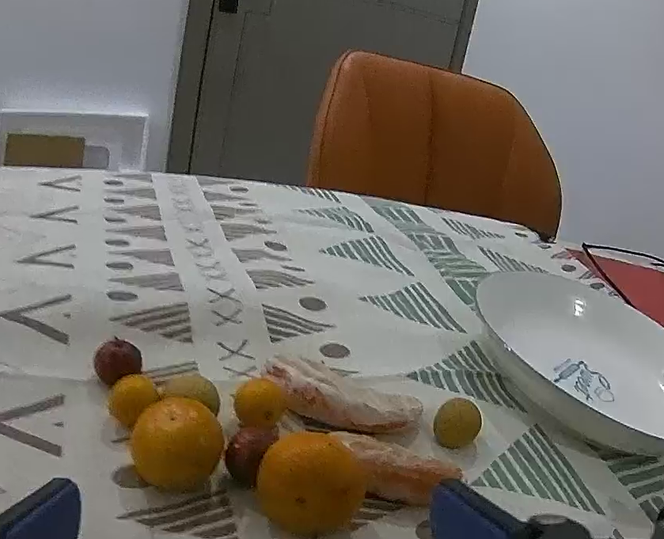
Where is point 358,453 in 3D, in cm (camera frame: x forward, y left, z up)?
(25.0, -1.2, -8.0)

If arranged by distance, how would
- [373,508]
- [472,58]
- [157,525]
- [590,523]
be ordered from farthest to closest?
[472,58], [590,523], [373,508], [157,525]

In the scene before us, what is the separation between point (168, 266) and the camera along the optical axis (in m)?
0.404

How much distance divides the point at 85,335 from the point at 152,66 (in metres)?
1.527

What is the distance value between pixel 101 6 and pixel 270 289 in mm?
1503

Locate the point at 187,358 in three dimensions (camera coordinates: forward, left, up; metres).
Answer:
(0.318, 0.080, -0.049)

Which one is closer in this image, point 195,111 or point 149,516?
point 149,516

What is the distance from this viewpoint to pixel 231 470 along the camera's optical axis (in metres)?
0.236

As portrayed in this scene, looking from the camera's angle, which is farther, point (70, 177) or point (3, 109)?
point (3, 109)

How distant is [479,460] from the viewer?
0.292 meters

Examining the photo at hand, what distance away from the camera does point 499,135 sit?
3.225ft

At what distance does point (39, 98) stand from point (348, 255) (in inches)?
58.22

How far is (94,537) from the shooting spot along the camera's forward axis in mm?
192

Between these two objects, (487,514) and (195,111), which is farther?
(195,111)

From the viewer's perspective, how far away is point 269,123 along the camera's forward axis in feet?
5.916

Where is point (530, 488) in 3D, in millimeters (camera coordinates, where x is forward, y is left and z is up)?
(280, -107, -110)

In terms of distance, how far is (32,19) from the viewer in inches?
57.52

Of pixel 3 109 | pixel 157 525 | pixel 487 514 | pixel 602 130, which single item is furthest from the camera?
pixel 3 109

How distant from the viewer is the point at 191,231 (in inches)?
18.47

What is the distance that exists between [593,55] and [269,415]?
1380 millimetres

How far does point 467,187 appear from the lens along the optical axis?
38.94 inches

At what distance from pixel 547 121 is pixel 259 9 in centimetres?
88.0

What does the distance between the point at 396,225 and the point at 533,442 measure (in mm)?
315
